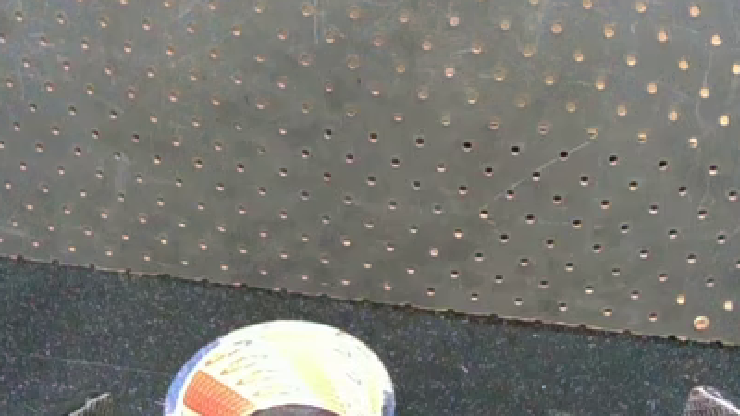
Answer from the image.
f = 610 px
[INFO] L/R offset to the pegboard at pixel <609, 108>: Right by 10.3 centimeters.
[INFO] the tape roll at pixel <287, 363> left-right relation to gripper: Left.
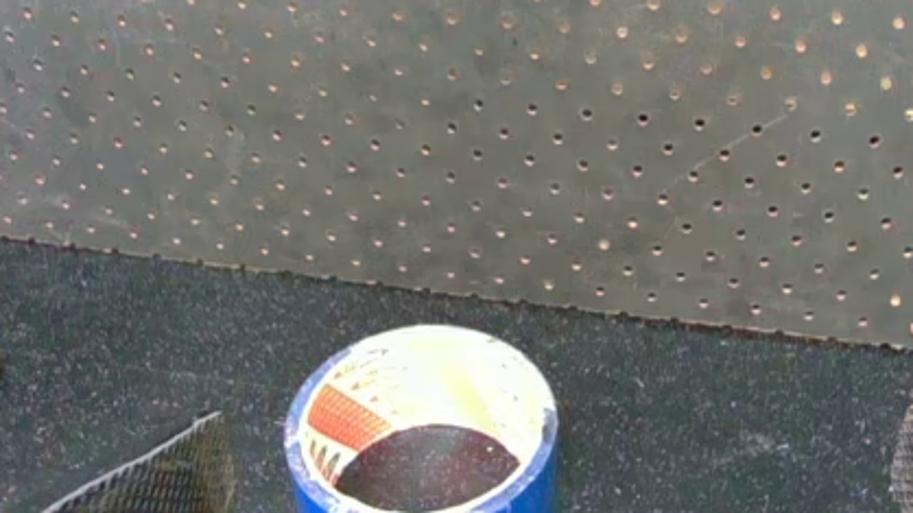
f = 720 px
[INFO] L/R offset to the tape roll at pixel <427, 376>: Left by 5.8 centimeters.
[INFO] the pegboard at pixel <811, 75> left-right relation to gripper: Right.
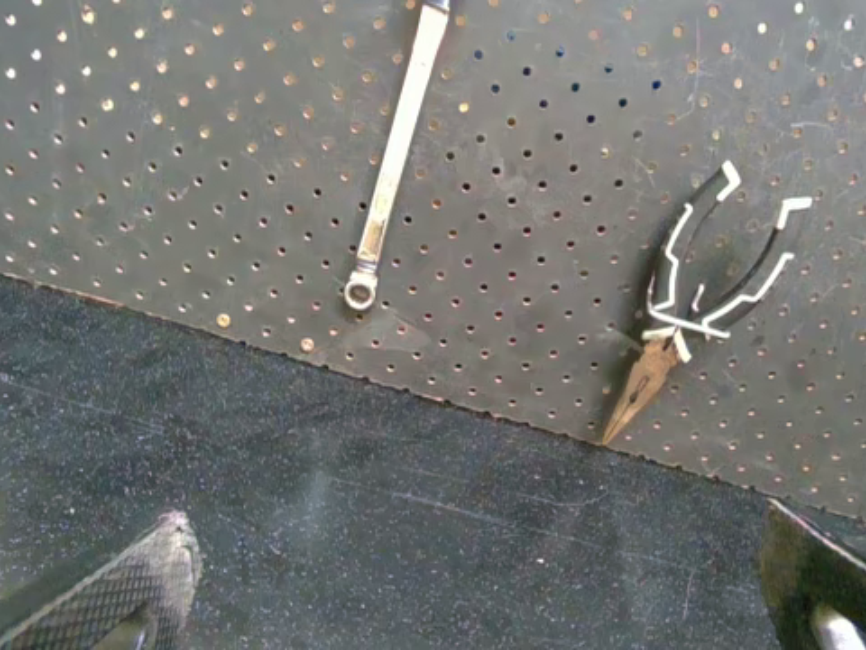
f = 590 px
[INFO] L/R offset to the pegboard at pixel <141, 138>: Left by 19.3 centimeters.
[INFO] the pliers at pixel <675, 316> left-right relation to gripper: Right.
